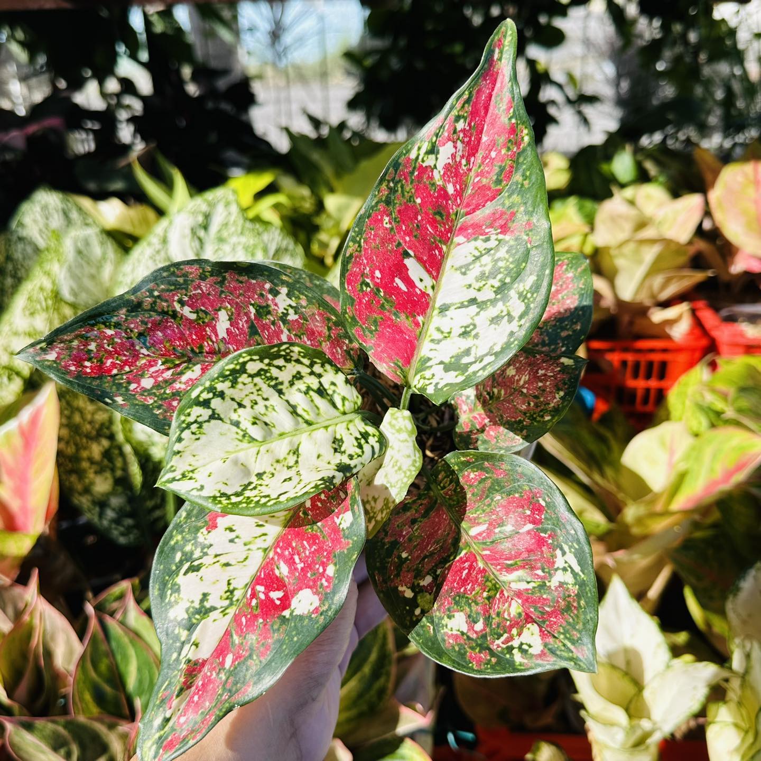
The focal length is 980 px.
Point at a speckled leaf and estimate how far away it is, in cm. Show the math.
Location: (453, 240)
Edge pixels: (417, 389), (508, 20)
Apparent span = √((508 − 417)² + (389 − 20)²) = 380 px
Physical span ≈ 15.4 cm
Distance = focal length × physical span / apparent span = 980 × 15.4 / 380 = 39.7 cm
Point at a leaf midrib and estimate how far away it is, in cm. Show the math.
Location: (495, 574)
Edge pixels: (442, 499), (572, 651)
Apparent span = √((572 − 442)² + (651 − 499)²) = 200 px
Physical span ≈ 8.6 cm
Distance = focal length × physical span / apparent span = 980 × 8.6 / 200 = 42.1 cm
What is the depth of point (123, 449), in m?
0.577
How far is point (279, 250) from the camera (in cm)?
60.1
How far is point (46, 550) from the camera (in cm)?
60.6
